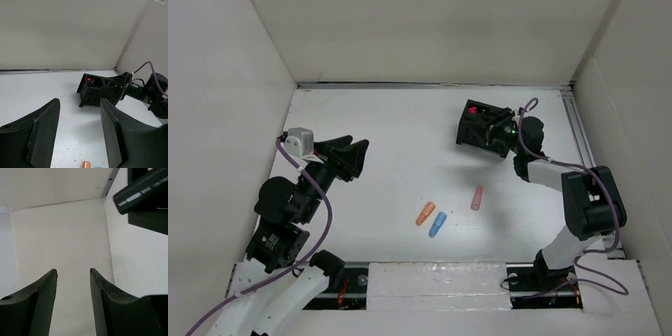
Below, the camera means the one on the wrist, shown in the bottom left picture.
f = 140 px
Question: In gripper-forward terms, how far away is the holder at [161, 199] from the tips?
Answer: About 1.3 inches

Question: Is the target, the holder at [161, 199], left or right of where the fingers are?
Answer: Right

